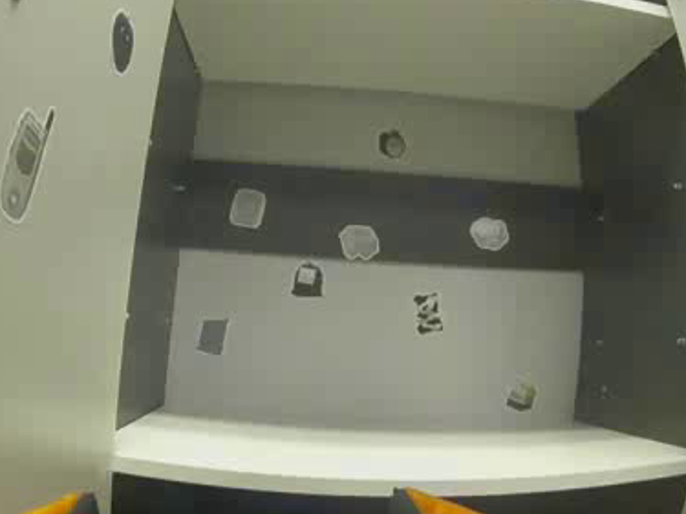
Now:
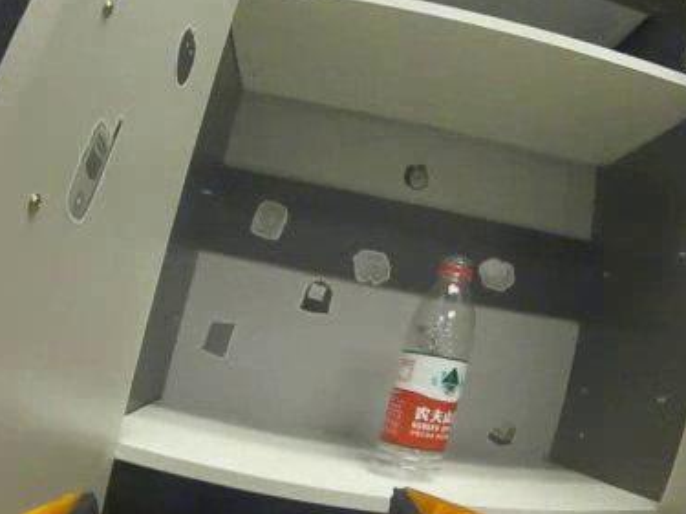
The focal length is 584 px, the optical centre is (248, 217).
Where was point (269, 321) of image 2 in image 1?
[262, 311]
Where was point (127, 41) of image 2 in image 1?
[45, 26]
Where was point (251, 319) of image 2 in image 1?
[243, 312]
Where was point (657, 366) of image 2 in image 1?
[672, 309]
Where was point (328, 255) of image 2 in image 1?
[313, 236]
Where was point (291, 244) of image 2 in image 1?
[274, 229]
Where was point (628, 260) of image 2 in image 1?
[622, 201]
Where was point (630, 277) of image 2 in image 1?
[628, 220]
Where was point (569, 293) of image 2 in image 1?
[567, 243]
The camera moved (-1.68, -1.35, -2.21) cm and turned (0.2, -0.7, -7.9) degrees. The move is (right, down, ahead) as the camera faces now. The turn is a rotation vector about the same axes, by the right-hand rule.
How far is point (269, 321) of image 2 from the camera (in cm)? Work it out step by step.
In image 1: (262, 311)
Lens distortion: too large to triangulate
Estimated depth ≈ 68.6 cm
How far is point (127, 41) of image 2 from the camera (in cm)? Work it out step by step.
In image 1: (45, 26)
Lens distortion: too large to triangulate
Estimated depth ≈ 26.5 cm
